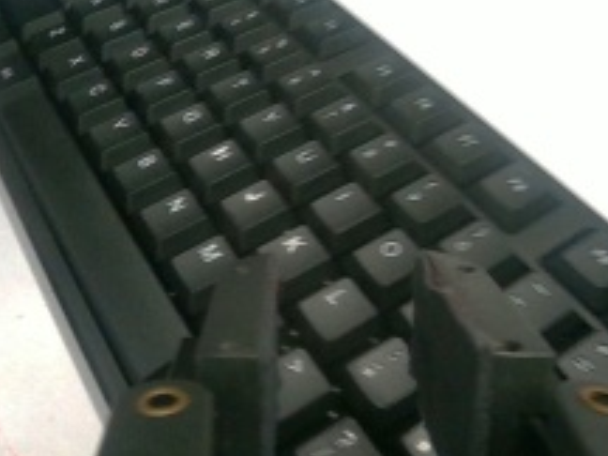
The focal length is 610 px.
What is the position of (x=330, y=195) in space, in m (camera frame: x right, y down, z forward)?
(0.007, -0.008, 0.162)

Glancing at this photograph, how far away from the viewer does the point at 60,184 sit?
170 millimetres

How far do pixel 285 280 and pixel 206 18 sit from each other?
0.12 metres

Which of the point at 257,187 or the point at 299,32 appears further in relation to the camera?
the point at 299,32

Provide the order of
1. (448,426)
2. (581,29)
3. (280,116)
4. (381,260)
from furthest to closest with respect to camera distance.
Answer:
(581,29), (280,116), (381,260), (448,426)

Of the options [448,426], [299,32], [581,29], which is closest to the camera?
[448,426]

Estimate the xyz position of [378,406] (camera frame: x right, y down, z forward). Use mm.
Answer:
(16, 37, 126)

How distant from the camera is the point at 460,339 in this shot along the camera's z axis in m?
0.08

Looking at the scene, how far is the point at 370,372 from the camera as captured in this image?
0.427 feet

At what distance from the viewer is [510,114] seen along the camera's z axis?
21.2 cm

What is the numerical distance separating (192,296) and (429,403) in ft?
0.24

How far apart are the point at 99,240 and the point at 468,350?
0.365 ft

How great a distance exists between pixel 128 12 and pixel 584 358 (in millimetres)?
188

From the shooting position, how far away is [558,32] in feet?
0.79

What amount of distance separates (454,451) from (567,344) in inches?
2.73

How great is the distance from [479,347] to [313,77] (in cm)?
13.7

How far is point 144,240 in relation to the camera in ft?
0.53

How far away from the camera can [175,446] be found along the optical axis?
0.06 m

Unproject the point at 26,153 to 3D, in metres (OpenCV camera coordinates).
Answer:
(-0.081, -0.022, 0.178)

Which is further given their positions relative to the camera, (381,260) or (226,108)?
(226,108)

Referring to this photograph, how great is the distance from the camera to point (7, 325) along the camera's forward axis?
0.16 meters

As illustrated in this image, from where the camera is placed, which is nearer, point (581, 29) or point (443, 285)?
point (443, 285)

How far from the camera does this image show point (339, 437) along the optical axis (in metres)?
0.12
